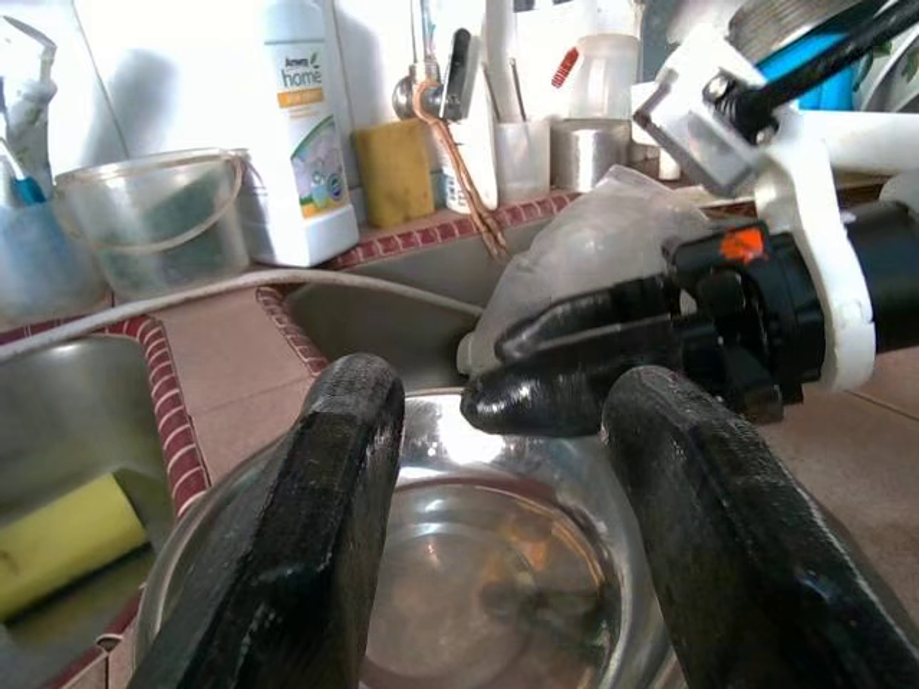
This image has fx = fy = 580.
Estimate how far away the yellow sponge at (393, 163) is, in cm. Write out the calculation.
Real size ≈ 9.0 cm
Edges: (387, 123), (404, 221)
Size in the image = √((404 − 387)² + (221 − 123)²) = 99 px
Distance = focal length × real size / size in the image = 580 × 9.0 / 99 = 52.7 cm
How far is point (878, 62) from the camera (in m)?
0.488
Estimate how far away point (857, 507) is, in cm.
18.5
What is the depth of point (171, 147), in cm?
48.0
